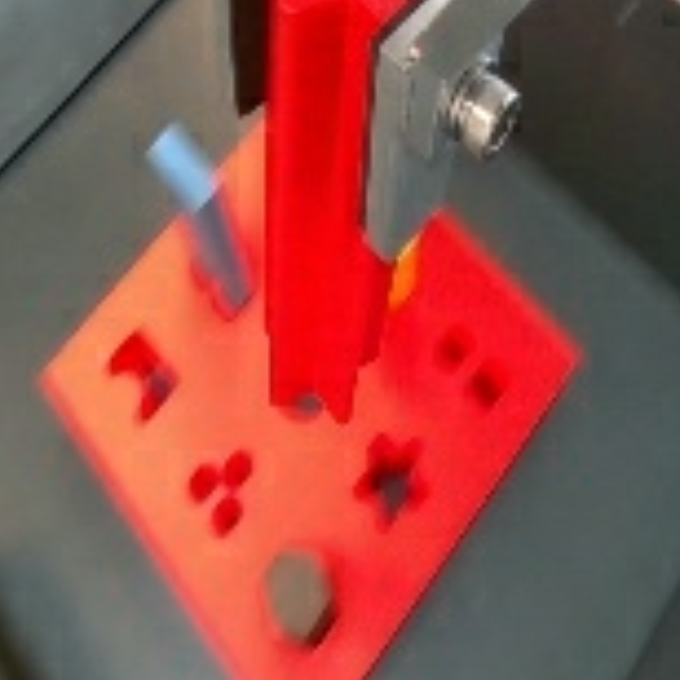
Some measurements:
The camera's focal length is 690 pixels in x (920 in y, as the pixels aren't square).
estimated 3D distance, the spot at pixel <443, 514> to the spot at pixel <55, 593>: 24.5 centimetres.
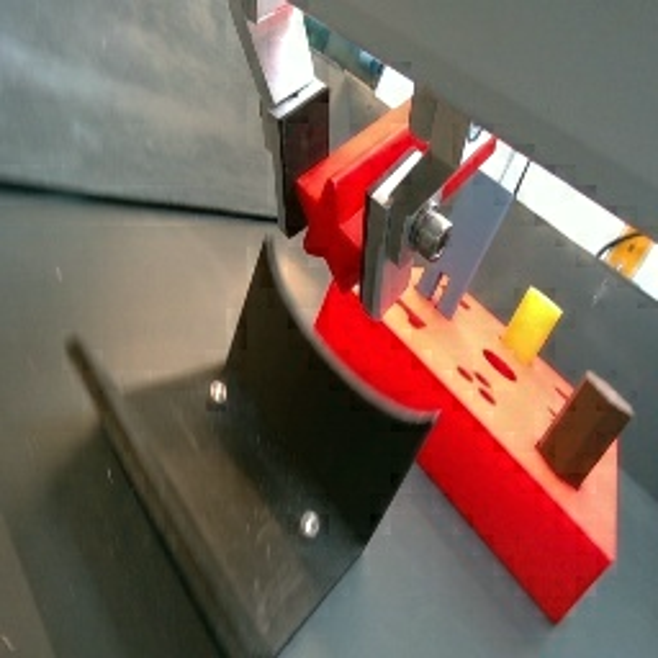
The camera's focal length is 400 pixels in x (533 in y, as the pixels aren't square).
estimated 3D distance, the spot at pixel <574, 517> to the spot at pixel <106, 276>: 31.6 centimetres.
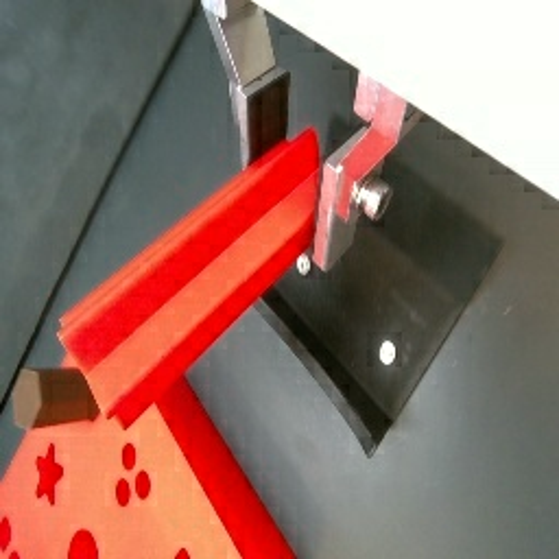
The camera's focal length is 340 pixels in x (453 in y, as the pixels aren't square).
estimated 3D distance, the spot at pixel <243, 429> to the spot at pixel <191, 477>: 5.4 centimetres.
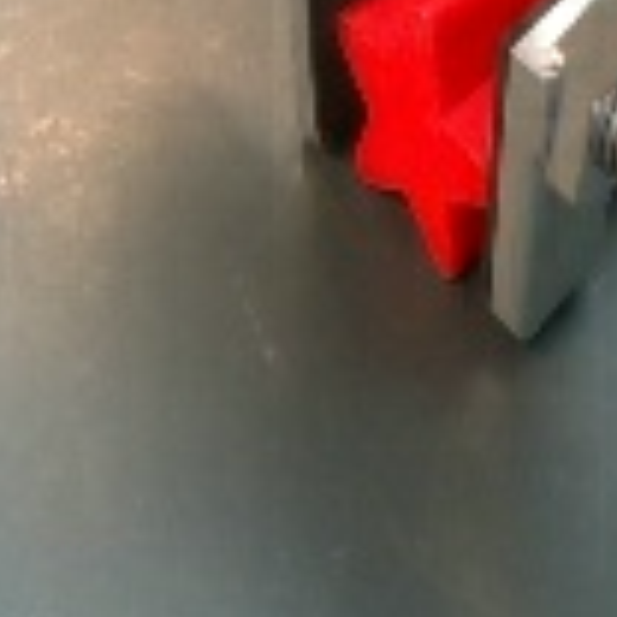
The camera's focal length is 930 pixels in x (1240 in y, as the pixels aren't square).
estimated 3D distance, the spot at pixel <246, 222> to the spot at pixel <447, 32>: 3.9 centimetres.
